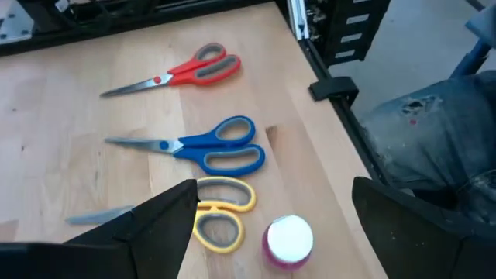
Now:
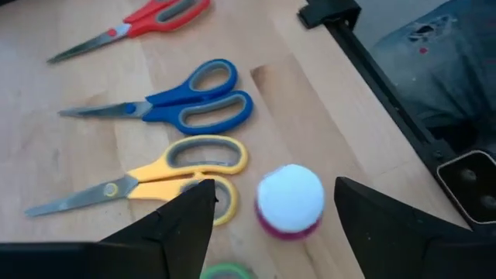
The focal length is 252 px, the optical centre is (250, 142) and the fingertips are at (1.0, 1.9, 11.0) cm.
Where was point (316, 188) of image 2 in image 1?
[308, 235]
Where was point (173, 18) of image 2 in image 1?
[209, 76]
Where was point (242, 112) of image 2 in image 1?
[255, 163]
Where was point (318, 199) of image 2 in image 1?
[309, 242]
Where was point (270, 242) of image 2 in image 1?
[266, 272]
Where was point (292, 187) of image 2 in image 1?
[291, 232]
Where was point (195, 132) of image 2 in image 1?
[215, 173]
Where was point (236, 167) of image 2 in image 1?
[245, 207]
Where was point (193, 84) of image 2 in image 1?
[218, 133]
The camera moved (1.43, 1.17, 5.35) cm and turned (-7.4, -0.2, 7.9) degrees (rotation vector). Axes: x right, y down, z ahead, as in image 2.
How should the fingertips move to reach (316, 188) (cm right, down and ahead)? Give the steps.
Match in image 1: (308, 235)
Lens distortion: small
Corrected for the turn = (308, 235) rotated by (7.4, 0.2, -7.9) degrees = (316, 191)
Shift in y = 191 − 188 = 3 px, too small to triangulate
Depth ≈ 9.8 cm
Right of the camera = (x − centre x) × depth / focal length = (316 − 250) × 9.8 / 252 = 2.6 cm
Down from the camera = (y − centre y) × depth / focal length = (188 − 142) × 9.8 / 252 = 1.8 cm
From the fingertips = (right, down, depth) − fingertips = (2.6, 1.8, 9.8) − (1.0, 1.9, 11.0) = (1.6, -0.1, -1.2) cm
Between the fingers? yes
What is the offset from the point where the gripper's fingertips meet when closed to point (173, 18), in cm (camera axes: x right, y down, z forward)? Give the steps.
Match in image 1: (209, 76)
Lens distortion: small
Corrected for the turn = (209, 76) rotated by (7.4, 0.2, -7.9) degrees = (197, 47)
Shift in y = 47 − 18 = 29 px
Pixels from centre = 47 − 142 = -95 px
Depth = (focal length × move down − pixels from centre × move ahead) / shift = (252 × 1.17 − (-95) × 5.35) / 29 = (294.84 − (-508.25)) / 29 = 803.09 / 29 = 27.7 cm
Right of the camera = (x − centre x) × depth / focal length = (173 − 250) × 27.7 / 252 = -8.5 cm
Down from the camera = (y − centre y) × depth / focal length = (18 − 142) × 27.7 / 252 = -13.6 cm
From the fingertips = (right, down, depth) − fingertips = (-8.5, -13.6, 27.7) − (1.0, 1.9, 11.0) = (-9.5, -15.5, 16.7) cm
Between the fingers? no
